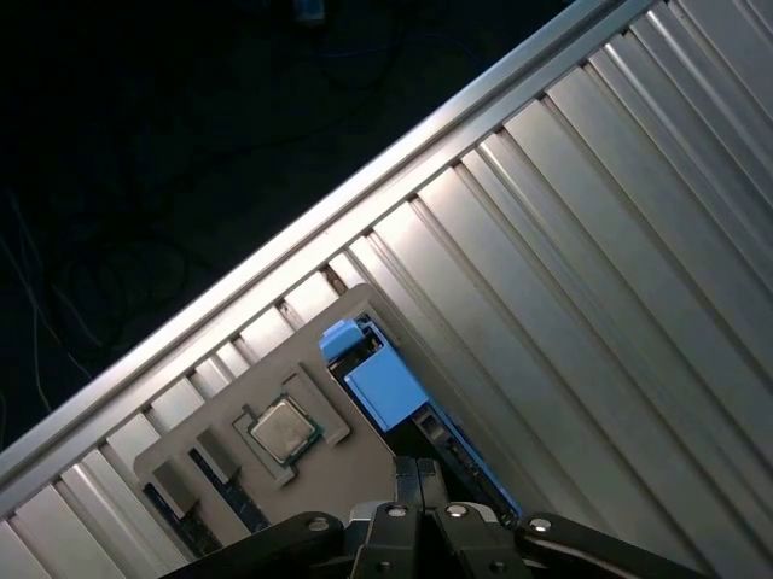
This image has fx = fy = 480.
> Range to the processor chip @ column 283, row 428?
31.5 cm
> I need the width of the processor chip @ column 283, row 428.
3.5 cm
